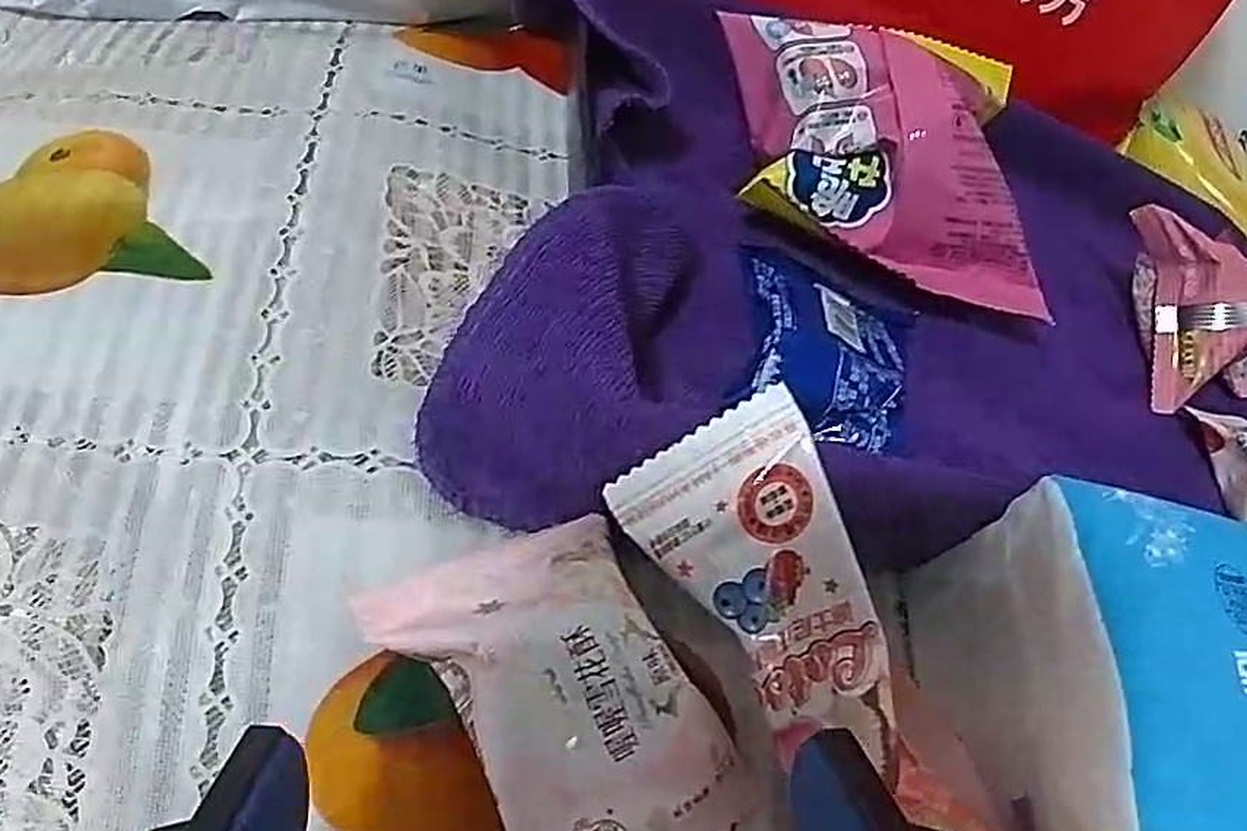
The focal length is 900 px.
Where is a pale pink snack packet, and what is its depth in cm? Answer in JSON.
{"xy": [609, 766], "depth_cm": 14.9}
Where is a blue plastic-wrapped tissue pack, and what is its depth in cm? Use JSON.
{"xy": [1186, 700], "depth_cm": 13.1}
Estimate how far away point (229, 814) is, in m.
0.09
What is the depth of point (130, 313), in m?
0.19
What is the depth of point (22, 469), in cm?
16.3
